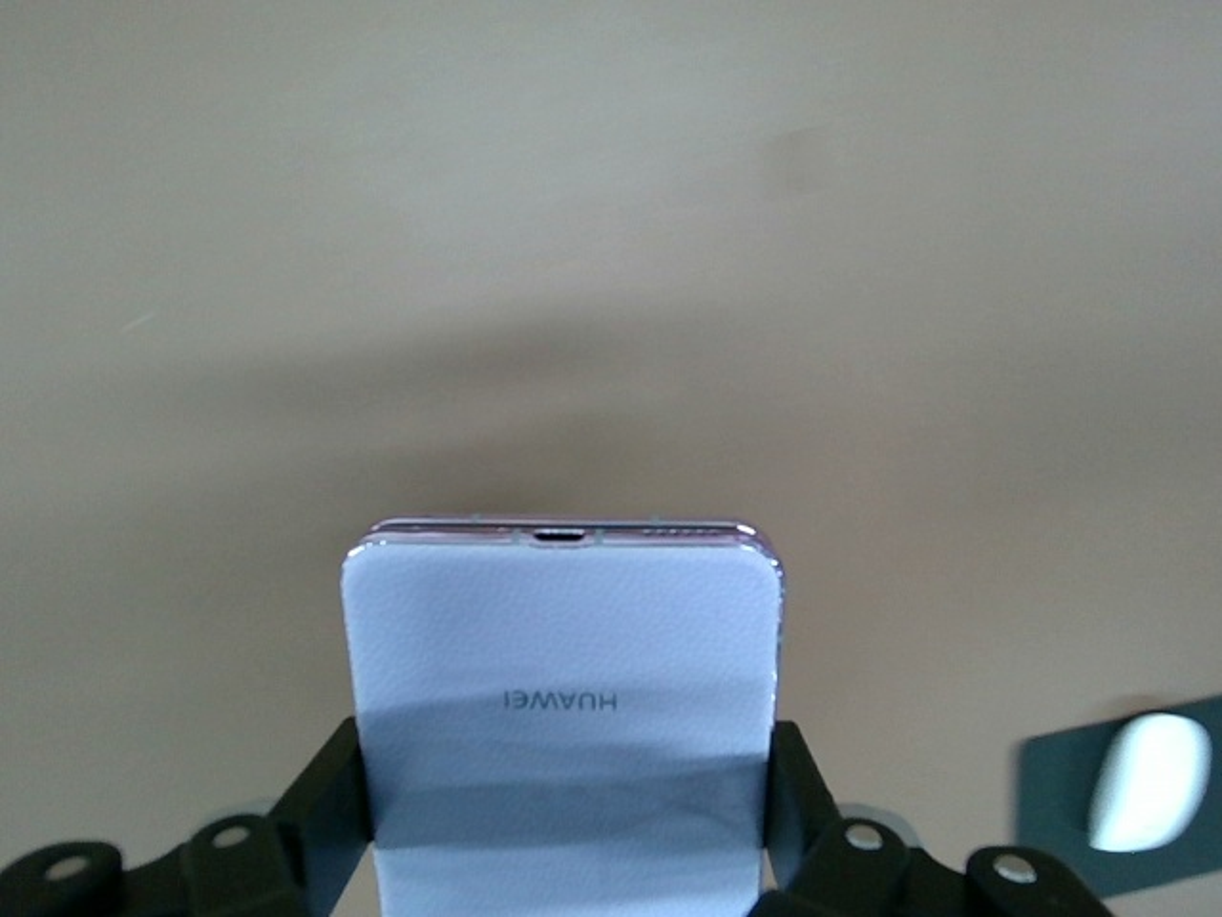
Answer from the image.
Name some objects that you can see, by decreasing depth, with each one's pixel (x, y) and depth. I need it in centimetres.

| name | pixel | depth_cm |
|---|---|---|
| dark green mouse pad | [1058, 772] | 50.5 |
| white computer mouse | [1154, 776] | 49.3 |

